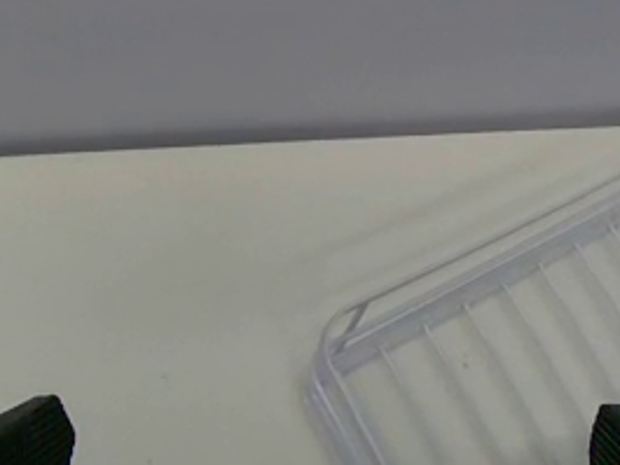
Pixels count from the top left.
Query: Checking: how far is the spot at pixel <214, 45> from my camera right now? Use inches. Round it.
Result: 17 inches.
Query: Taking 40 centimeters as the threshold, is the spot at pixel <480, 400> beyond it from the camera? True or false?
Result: True.
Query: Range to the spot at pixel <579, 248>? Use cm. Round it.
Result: 57 centimeters.
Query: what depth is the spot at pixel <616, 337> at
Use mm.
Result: 557 millimeters.
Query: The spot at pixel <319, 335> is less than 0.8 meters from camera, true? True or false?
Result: True.
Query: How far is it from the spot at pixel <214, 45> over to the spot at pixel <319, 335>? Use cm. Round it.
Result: 16 centimeters.
